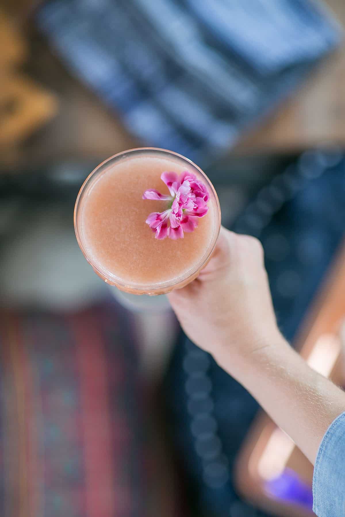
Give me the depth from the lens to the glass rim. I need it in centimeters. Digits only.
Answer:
43.0
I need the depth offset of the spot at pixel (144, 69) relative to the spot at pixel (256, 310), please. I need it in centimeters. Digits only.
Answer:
16.6
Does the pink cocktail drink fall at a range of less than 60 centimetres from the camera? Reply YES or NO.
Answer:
YES
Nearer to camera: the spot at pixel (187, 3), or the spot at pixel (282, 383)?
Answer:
spot at pixel (282, 383)
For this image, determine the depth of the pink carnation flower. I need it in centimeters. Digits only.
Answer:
40.1
